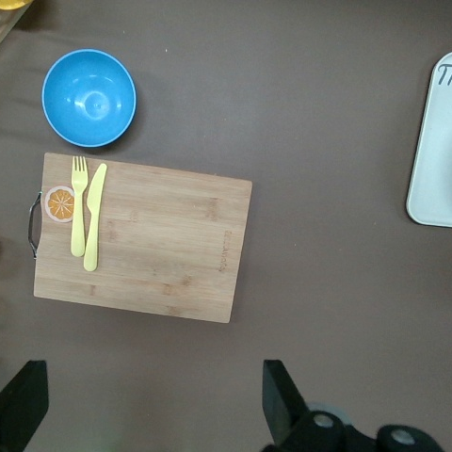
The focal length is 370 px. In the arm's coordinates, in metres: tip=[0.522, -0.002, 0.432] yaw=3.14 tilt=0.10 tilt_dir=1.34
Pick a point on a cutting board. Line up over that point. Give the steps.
Cutting board: at (172, 225)
Going straight down, the gripper lands at: (178, 221)
Gap right in the image ~ -0.009 m
Gap up in the image ~ -0.007 m
Image right, in the arm's axes = (cos(yaw), sin(yaw)) = (cos(3.14), sin(3.14)) = (-1.000, 0.002)
Image up, in the arm's axes = (-sin(yaw), cos(yaw)) = (-0.002, -1.000)
Move = gap right * image right + gap up * image up = -0.009 * (-1.000, 0.002) + (-0.007) * (-0.002, -1.000) = (0.009, 0.007) m
Goal = tip + move = (0.522, -0.002) + (0.009, 0.007) = (0.531, 0.005) m
Length of the move = sqrt(0.009**2 + 0.007**2) = 0.011 m
Lined up already (within 0.02 m)? 0.011 < 0.02, so yes
